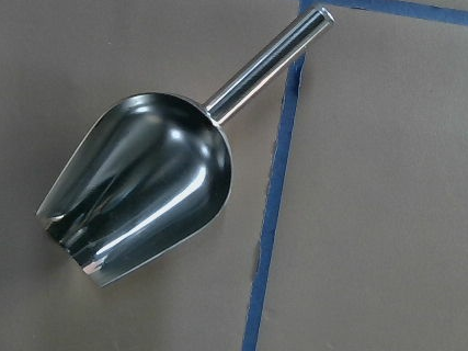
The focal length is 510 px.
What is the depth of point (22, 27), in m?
0.365
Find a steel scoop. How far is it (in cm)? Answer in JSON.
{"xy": [146, 180], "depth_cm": 33.5}
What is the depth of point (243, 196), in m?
0.364
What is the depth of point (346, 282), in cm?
36.2
